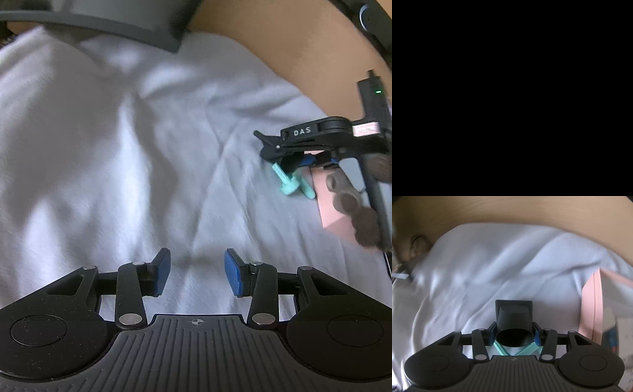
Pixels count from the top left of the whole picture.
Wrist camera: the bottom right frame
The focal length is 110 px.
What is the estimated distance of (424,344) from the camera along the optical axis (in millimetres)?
150

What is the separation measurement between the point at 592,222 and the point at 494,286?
0.21 m

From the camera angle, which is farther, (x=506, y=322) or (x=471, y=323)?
(x=471, y=323)

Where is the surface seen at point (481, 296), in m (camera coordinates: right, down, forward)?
(-0.055, 0.000, 0.192)

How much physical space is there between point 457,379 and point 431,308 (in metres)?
0.22

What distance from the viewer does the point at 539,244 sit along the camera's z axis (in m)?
0.15

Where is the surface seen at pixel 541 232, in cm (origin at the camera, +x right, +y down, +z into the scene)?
(4.2, -9.4, 14.3)

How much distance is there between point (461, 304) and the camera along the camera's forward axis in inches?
7.39

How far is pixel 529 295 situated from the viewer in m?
0.18

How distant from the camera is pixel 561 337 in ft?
0.27

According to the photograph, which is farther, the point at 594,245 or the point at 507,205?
the point at 507,205

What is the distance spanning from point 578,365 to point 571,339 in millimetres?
32

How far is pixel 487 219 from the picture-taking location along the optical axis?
0.591 feet

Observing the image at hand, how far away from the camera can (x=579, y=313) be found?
157 mm

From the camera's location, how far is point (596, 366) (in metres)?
0.04

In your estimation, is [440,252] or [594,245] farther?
[440,252]

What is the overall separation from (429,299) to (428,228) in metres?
0.20
